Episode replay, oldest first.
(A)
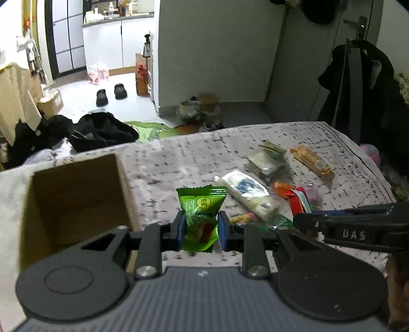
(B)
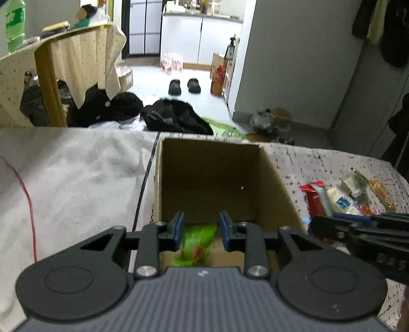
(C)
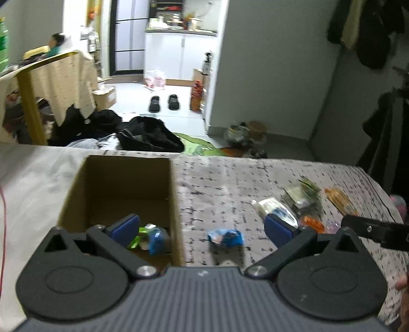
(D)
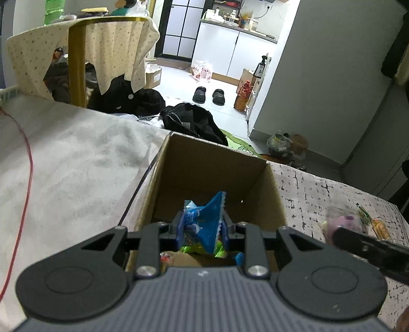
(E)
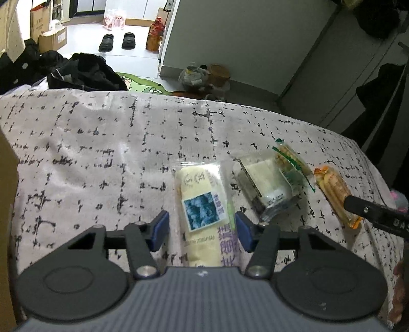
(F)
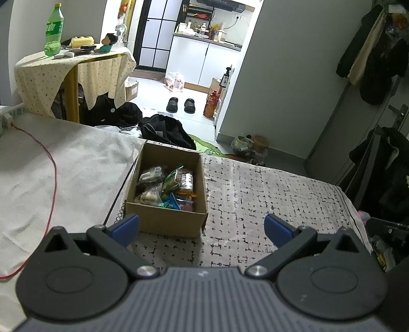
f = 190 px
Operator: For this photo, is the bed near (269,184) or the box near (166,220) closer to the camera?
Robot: the box
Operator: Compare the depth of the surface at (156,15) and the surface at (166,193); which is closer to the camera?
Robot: the surface at (166,193)
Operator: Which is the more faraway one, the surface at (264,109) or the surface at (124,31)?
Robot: the surface at (124,31)
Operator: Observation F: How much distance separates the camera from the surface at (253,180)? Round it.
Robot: about 0.61 m
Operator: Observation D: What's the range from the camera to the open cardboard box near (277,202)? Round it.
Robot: about 0.22 m
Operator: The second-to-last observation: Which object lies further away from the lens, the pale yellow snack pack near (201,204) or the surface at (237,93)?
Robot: the surface at (237,93)
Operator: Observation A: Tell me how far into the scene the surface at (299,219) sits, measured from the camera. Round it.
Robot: about 0.16 m
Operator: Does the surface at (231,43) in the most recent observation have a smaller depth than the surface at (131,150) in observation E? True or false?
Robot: false
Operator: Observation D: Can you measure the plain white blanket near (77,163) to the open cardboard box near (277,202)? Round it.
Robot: about 0.35 m
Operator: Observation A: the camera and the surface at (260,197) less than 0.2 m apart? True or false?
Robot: false
